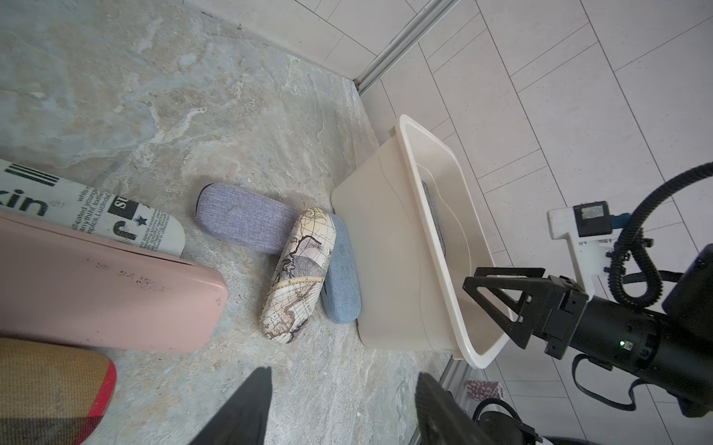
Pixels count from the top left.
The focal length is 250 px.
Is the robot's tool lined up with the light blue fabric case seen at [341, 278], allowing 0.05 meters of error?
no
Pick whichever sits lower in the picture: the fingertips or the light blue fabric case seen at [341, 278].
the fingertips
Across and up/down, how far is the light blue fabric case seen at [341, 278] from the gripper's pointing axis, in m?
0.007 meters to the left, 0.125 meters down
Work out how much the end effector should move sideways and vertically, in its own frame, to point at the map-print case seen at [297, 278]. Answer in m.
0.057 meters to the left, 0.086 meters down
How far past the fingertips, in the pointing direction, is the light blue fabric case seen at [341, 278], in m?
0.226 meters
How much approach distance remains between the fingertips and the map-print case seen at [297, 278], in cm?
17.3 centimeters
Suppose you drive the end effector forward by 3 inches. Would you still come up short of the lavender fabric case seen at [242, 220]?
yes
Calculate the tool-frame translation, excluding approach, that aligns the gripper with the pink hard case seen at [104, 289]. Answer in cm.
16.8 centimeters to the left, 2.2 centimeters down
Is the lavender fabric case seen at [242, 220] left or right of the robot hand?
left
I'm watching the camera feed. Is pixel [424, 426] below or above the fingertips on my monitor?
below
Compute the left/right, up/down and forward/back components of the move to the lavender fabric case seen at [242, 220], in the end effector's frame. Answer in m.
0.117 meters to the left, 0.026 meters down, 0.195 meters forward
